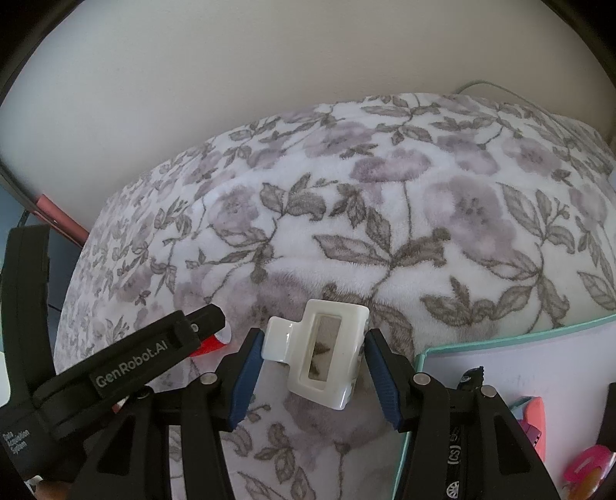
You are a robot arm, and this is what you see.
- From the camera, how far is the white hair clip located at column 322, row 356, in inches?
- 5 inches
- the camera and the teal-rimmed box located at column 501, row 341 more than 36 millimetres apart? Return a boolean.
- true
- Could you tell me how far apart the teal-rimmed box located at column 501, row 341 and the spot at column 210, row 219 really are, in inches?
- 10 inches
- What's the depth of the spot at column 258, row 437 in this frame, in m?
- 0.13 metres
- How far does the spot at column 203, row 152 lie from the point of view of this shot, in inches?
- 13 inches
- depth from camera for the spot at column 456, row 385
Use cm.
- 10 centimetres
